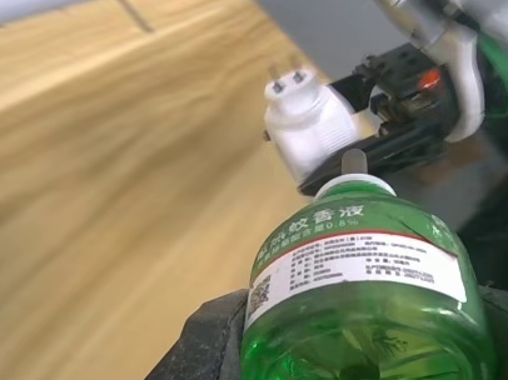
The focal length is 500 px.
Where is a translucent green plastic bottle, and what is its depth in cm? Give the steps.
Position in the image: (368, 353)
Edges: (248, 311), (483, 311)
Apparent span = 483 - 248 = 235 px
Actual span ≈ 3.7 cm
Depth = focal length * actual span / apparent span = 500 * 3.7 / 235 = 7.9 cm
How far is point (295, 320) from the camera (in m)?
0.07
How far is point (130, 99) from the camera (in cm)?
39.7
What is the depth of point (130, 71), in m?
0.41
